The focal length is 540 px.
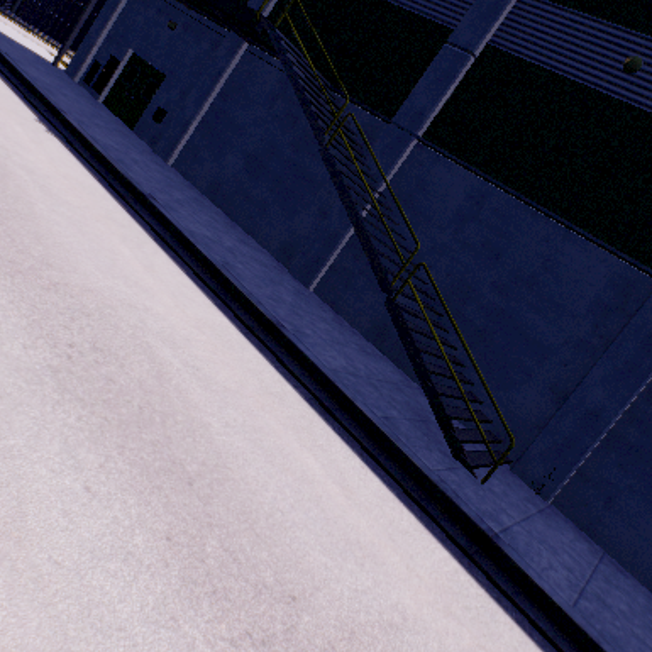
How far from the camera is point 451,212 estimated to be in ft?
43.1

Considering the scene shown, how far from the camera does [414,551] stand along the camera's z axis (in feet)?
20.0

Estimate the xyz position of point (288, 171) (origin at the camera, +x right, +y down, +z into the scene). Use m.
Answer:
(-1.04, -4.60, 16.35)

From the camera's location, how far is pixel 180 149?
63.1ft

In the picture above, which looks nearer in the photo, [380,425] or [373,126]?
[380,425]

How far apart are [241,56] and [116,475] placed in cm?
1747

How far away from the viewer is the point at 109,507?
4.04 metres

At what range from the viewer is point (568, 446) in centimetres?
1050

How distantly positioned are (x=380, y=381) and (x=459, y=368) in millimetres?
2489

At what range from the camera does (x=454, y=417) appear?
9.60 m

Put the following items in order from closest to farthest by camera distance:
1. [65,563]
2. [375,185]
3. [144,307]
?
[65,563] → [144,307] → [375,185]

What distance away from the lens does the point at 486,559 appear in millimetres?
6901

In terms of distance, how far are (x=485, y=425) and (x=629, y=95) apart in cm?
800

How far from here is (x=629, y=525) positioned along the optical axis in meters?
9.84

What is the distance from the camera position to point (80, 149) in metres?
13.6

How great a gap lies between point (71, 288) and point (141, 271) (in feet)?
6.77

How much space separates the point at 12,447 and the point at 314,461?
11.0 feet

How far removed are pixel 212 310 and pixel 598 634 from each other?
718 cm

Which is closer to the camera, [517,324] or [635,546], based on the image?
[635,546]

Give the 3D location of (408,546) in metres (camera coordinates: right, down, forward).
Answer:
(0.97, 2.51, 6.14)

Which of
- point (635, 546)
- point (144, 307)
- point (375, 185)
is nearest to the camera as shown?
point (144, 307)

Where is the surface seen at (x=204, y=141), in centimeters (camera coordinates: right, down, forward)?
(-400, -620, 1870)

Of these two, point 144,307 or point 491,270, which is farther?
point 491,270
